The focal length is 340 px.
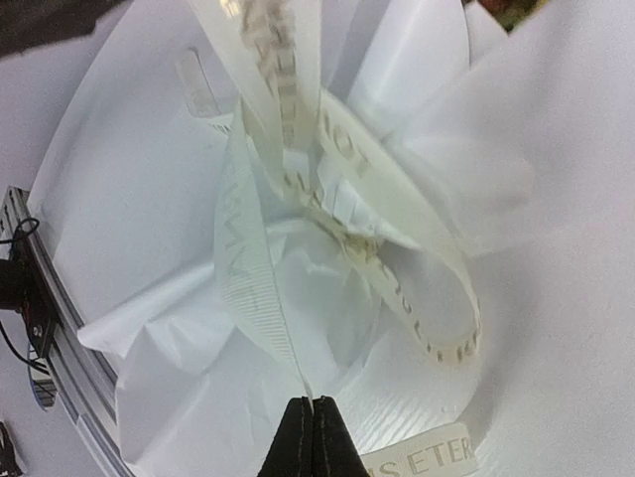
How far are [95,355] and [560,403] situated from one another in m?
0.359

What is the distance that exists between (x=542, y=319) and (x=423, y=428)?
8.2 cm

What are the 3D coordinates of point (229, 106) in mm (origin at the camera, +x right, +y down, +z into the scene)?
(-62, -102, 246)

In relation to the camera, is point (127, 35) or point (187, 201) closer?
point (187, 201)

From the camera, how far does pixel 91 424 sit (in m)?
0.248

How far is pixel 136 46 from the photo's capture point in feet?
1.124

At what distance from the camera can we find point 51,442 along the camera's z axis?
28.2cm

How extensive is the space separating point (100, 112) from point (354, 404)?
409 mm

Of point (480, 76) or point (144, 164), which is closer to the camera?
point (480, 76)

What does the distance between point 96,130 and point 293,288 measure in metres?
0.359

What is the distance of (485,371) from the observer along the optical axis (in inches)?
5.78

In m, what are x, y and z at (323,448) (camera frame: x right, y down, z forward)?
(0.003, 0.046, 0.066)

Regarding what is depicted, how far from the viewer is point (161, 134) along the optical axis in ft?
0.911

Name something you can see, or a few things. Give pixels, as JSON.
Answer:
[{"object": "ribbon", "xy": [299, 109]}]

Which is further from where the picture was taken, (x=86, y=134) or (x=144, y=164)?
(x=86, y=134)

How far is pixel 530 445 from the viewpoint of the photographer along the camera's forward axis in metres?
0.128

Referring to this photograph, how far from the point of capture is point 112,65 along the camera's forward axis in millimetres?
361

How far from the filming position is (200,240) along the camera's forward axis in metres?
0.234
